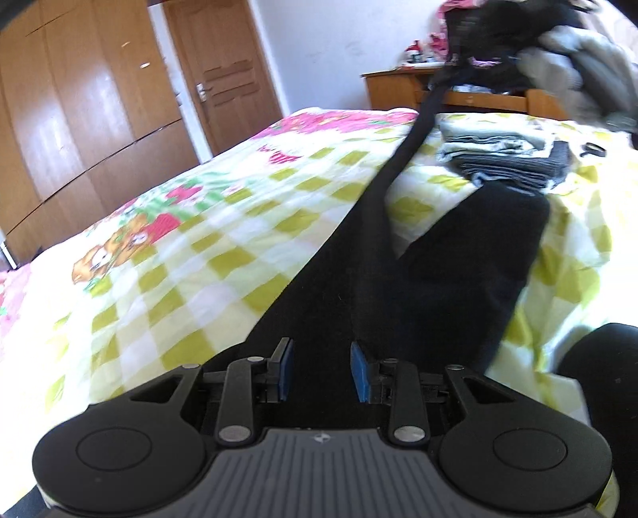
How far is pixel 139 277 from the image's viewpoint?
0.454 meters

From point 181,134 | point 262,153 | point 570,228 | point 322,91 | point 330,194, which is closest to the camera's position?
point 570,228

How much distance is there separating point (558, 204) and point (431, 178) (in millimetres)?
224

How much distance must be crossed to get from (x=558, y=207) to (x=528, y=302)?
190 millimetres

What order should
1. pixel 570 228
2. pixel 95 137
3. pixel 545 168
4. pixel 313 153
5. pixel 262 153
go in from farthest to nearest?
1. pixel 95 137
2. pixel 262 153
3. pixel 313 153
4. pixel 545 168
5. pixel 570 228

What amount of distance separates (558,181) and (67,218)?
253.3cm

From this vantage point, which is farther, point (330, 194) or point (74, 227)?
point (74, 227)

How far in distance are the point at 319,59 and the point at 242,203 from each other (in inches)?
93.94

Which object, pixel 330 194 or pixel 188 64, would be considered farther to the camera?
pixel 188 64

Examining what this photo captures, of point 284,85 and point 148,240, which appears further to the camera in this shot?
point 284,85

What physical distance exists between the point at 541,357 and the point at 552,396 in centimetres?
3.4

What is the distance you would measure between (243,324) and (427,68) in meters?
1.553

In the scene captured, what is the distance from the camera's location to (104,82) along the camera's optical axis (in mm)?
1346

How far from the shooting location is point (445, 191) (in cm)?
43.2

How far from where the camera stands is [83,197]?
1587mm

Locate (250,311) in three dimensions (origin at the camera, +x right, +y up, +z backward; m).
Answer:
(-0.076, -0.039, -0.308)

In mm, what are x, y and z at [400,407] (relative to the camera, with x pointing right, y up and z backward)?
(20, -34, -70)

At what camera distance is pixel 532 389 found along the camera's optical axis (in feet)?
0.550

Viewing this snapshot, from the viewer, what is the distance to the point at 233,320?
0.302 m

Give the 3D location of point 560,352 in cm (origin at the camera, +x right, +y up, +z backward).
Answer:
(18.3, -6.0, -17.2)

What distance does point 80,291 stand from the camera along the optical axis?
1.634 ft

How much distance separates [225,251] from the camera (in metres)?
0.430

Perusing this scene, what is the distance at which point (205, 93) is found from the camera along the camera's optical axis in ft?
7.456
